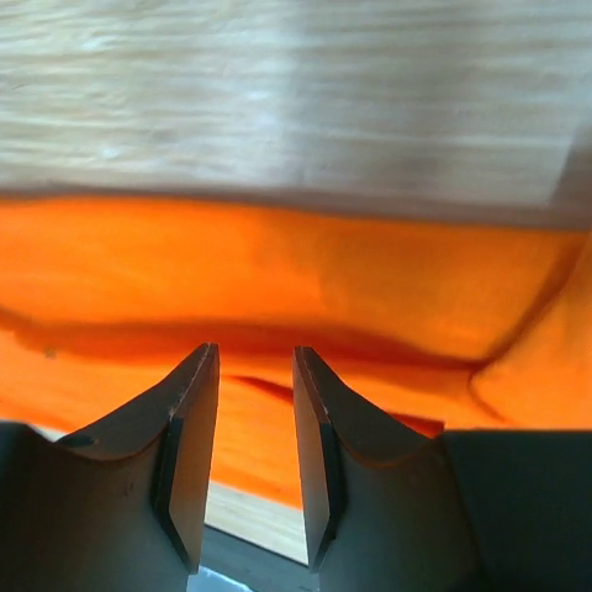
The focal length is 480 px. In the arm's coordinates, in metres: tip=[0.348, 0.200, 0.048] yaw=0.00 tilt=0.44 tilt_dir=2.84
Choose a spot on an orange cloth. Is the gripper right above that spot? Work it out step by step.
Orange cloth: at (75, 295)
Where the gripper would land: (290, 292)
Gap right in the image ~ -0.109 m
Gap up in the image ~ -0.042 m
Image right, in the arm's axes = (cos(yaw), sin(yaw)) = (cos(0.00), sin(0.00)) = (1.000, 0.000)
Image up, in the arm's axes = (-sin(yaw), cos(yaw)) = (0.000, 1.000)
Move = gap right * image right + gap up * image up = -0.109 * (1.000, 0.000) + (-0.042) * (0.000, 1.000) = (-0.109, -0.042) m
Goal = tip + move = (0.348, 0.200) + (-0.109, -0.042) = (0.239, 0.158) m
Length of the move = sqrt((-0.109)**2 + (-0.042)**2) = 0.117 m
Lined up (within 0.02 m)? 0.117 >= 0.02, so no
